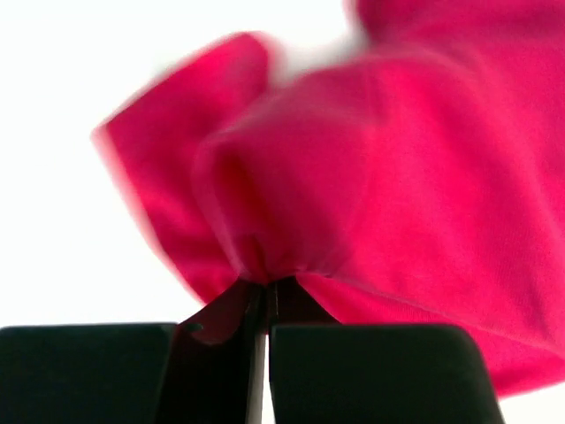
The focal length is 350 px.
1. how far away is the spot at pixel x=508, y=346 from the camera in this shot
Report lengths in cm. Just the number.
16.1
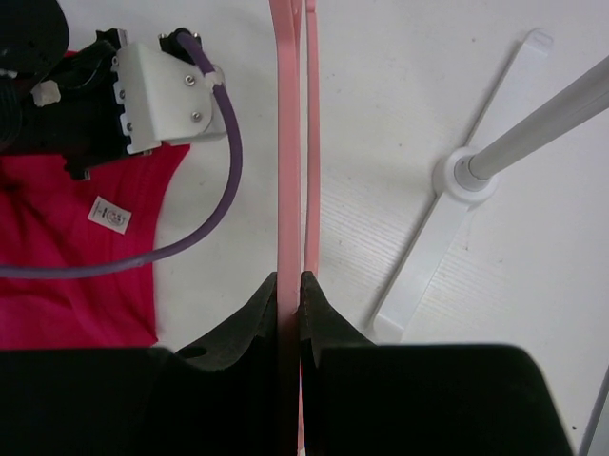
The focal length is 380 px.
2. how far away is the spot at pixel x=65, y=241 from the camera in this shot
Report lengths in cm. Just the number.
33.4
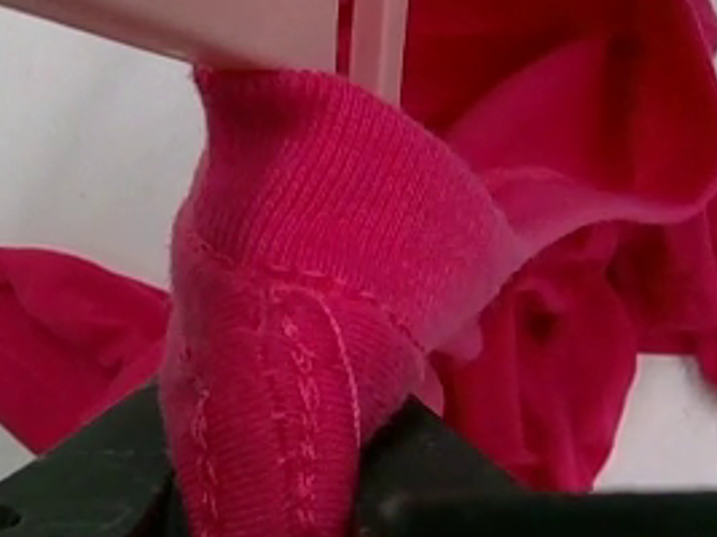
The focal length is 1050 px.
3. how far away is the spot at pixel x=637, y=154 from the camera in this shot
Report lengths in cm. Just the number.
24.5
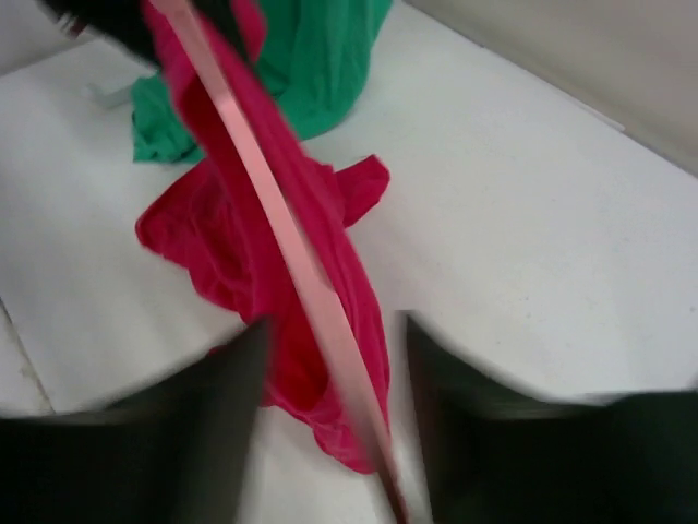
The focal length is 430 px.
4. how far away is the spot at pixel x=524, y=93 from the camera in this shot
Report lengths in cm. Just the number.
59.7
